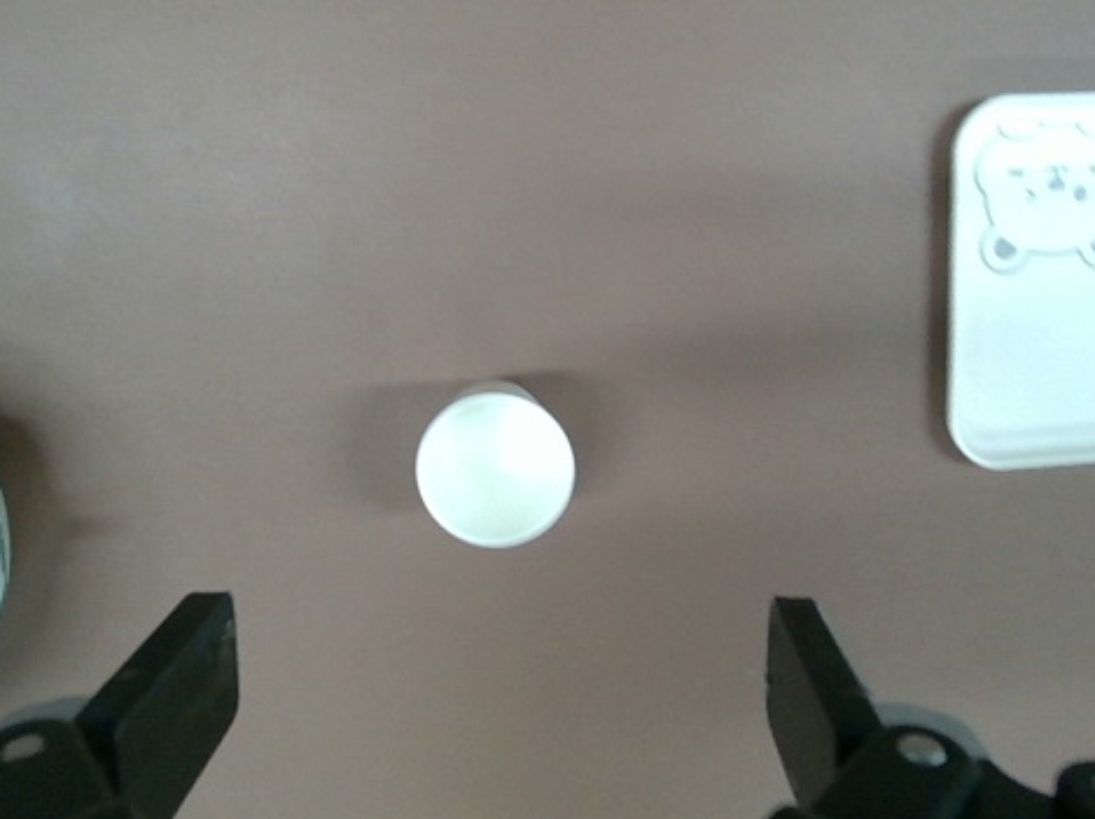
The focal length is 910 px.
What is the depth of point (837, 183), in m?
0.527
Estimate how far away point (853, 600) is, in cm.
56.0
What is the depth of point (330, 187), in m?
0.503
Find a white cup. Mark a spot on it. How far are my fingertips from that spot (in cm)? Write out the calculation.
Where the fingertips would meet: at (501, 646), depth: about 16.4 cm
White cup: at (496, 467), depth: about 44.6 cm
Ahead = object depth - fingertip depth = 44.6 - 16.4 = 28.2 cm
Right of the fingertips: about -2.0 cm
Down from the fingertips: about 1.8 cm
Total distance = sqrt(ahead^2 + right^2 + down^2) = sqrt(28.2^2 + (-2.0)^2 + 1.8^2) = 28.3 cm
